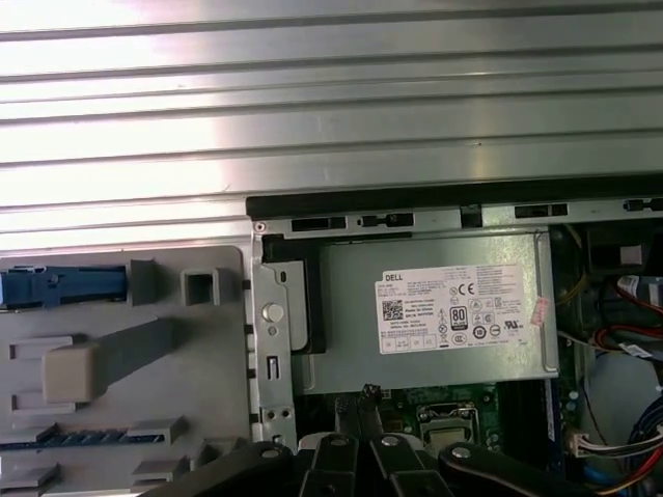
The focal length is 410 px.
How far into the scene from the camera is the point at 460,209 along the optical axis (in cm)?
20.3

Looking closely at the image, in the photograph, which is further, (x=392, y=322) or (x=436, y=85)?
(x=436, y=85)

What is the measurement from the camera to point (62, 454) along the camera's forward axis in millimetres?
351

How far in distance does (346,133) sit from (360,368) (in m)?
0.232

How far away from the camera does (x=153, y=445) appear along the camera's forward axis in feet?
1.152

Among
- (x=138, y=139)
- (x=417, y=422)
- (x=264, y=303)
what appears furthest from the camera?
(x=138, y=139)

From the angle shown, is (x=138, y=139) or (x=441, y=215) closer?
(x=441, y=215)

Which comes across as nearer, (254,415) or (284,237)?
(284,237)

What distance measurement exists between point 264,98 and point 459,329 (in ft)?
0.893

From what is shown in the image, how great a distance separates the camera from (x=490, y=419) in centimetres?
34.7

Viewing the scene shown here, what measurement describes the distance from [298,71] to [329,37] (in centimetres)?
4.2

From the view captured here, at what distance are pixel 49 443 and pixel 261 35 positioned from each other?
393 mm

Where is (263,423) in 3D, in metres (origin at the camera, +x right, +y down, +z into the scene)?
(-0.033, 0.084, 0.195)

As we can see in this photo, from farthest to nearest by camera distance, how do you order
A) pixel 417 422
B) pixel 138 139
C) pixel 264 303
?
pixel 138 139 → pixel 417 422 → pixel 264 303

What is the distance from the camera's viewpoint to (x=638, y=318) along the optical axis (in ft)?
1.008

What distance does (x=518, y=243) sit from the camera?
21.2 centimetres

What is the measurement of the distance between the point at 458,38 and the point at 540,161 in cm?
13.5

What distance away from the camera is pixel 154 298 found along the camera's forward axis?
35.6 centimetres

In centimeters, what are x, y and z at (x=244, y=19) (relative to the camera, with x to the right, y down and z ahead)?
(-8.0, -20.9, 37.4)

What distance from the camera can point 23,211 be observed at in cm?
36.8

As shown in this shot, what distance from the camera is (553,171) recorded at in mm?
373

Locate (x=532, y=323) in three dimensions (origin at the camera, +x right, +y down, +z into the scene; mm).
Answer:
(104, 39, 211)

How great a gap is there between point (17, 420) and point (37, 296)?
0.206m
